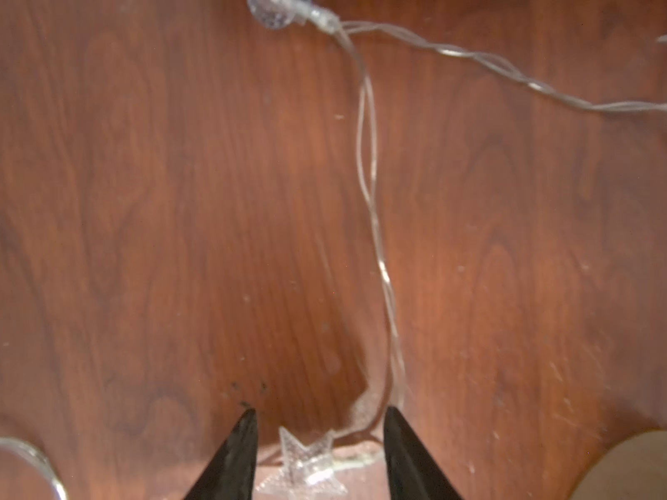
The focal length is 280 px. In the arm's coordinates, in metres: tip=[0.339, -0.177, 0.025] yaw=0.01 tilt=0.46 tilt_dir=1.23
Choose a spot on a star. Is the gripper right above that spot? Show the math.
Star: at (303, 480)
Going straight down, the gripper lands at: (318, 398)
Offset right in the image ≈ -0.006 m
Offset up in the image ≈ -0.030 m
Image right, in the arm's axes = (cos(yaw), sin(yaw)) = (cos(0.01), sin(0.01)) = (1.000, 0.010)
Image up, in the arm's axes = (-sin(yaw), cos(yaw)) = (-0.010, 1.000)
Move = offset right × image right + offset up × image up = -0.006 × (1.000, 0.010) + (-0.030) × (-0.010, 1.000) = (-0.006, -0.030) m
Target = tip + move = (0.339, -0.177) + (-0.006, -0.030) = (0.333, -0.207) m
Distance to move = √((-0.006)² + (-0.030)²) = 0.031 m
Lined up (within 0.02 m)? 0.031 ≥ 0.02, so no
